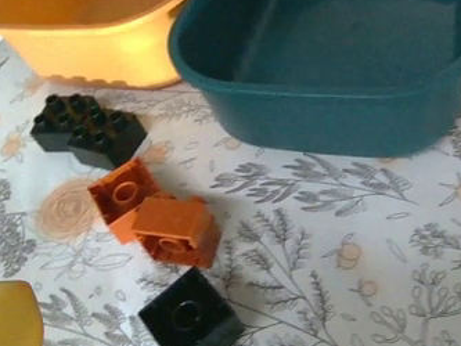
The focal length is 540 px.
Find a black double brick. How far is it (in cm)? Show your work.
Position in the image: (87, 129)
Edge pixels: (39, 113), (137, 146)
Apparent size = √((137 − 39)² + (146 − 113)²) = 103 px
True size ≈ 6.6 cm
Distance = focal length × true size / apparent size = 540 × 6.6 / 103 = 34.6 cm
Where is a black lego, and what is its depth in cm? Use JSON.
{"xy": [191, 319], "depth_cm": 22.8}
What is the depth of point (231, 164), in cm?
30.8
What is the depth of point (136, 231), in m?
0.252
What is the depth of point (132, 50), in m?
0.320
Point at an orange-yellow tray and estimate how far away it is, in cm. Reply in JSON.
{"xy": [62, 11], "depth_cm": 42.0}
